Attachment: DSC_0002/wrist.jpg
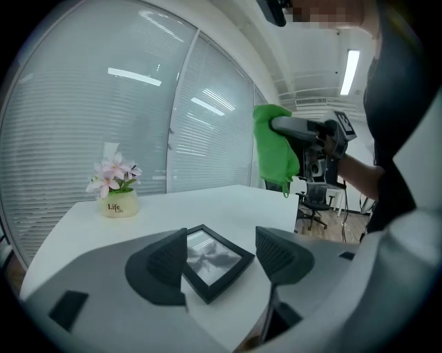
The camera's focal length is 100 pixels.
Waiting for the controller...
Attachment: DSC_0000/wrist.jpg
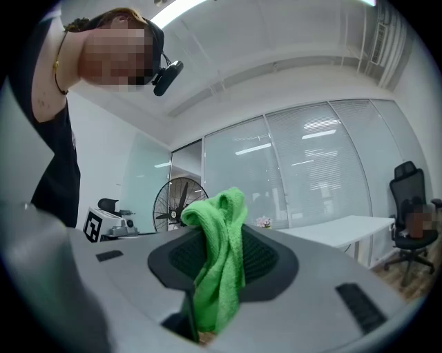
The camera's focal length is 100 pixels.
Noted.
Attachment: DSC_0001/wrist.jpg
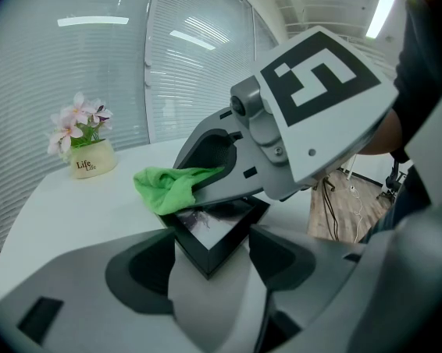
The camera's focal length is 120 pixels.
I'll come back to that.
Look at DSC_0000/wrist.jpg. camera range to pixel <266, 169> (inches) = 46.4
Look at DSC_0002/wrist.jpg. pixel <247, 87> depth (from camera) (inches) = 42.1
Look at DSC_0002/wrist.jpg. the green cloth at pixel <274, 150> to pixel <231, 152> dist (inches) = 32.5
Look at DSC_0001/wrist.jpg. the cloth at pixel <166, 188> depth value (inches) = 4.9
